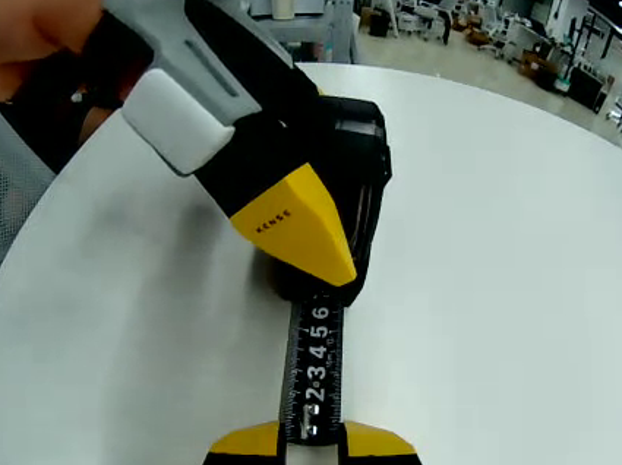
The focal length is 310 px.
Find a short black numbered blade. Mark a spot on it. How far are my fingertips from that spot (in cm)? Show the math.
Where the fingertips would meet: at (326, 419), depth ≈ 12.5 cm
Short black numbered blade: at (309, 417), depth ≈ 11.3 cm
Ahead = object depth − fingertip depth = 11.3 − 12.5 = -1.2 cm
Right of the fingertips ≈ -0.7 cm
Down from the fingertips ≈ -0.7 cm
Total distance = √(ahead² + right² + down²) = √((-1.2)² + (-0.7)² + (-0.7)²) = 1.6 cm
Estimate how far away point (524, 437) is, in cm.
12.0
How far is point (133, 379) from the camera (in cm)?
13.3
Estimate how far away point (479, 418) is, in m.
0.128
